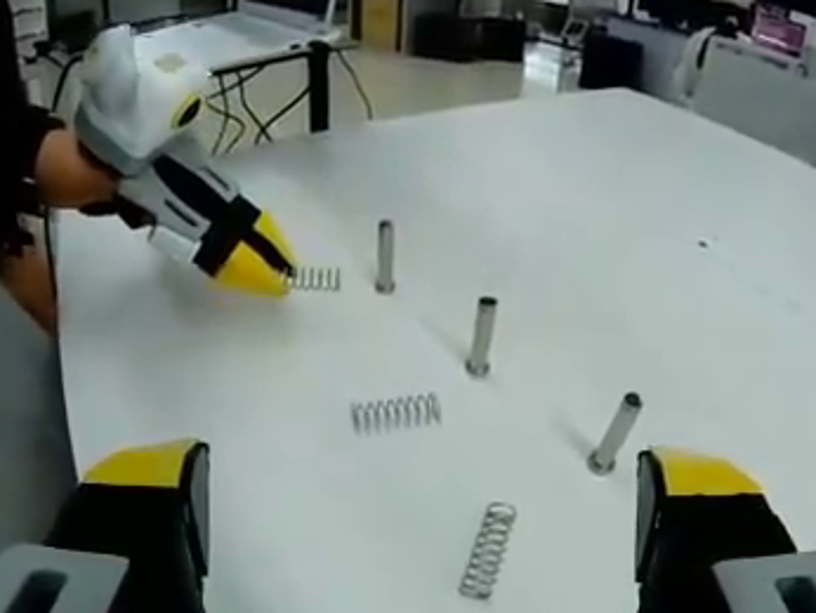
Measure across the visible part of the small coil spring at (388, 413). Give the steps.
True size ≈ 5.4 cm
Edge pixels: (351, 419), (440, 407)
Size in pixels = sqrt((440 - 351)^2 + (419 - 407)^2) = 90 px
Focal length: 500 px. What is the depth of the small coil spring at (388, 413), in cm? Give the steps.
Depth = focal length * true size / size in pixels = 500 * 5.4 / 90 = 30.0 cm
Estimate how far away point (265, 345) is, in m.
0.332
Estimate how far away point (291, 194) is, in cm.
53.2
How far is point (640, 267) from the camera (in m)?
0.440
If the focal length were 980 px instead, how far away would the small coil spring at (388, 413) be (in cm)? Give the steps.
Depth = focal length * true size / size in pixels = 980 * 5.4 / 90 = 58.8 cm
